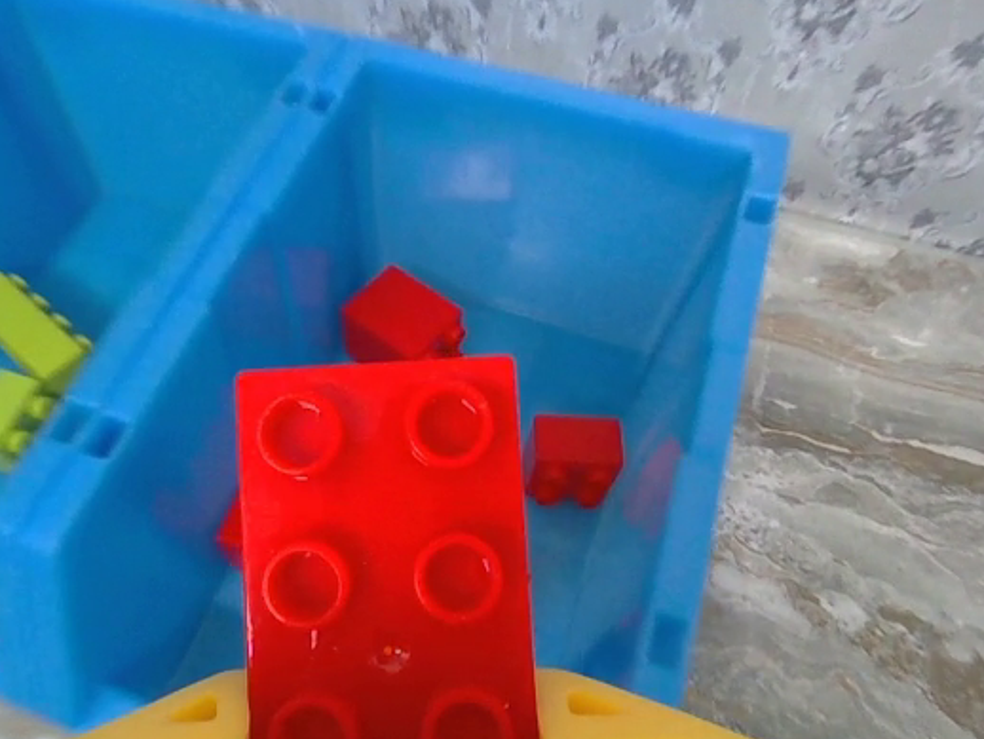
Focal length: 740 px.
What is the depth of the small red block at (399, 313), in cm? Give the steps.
True span ≈ 4.7 cm
Opposite edges: (342, 317), (458, 309)
Span in pixels = √((458 − 342)² + (317 − 309)²) = 116 px
Depth = focal length × true span / span in pixels = 740 × 4.7 / 116 = 30.0 cm
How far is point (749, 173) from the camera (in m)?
0.225
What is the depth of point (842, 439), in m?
0.306
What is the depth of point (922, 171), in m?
0.347
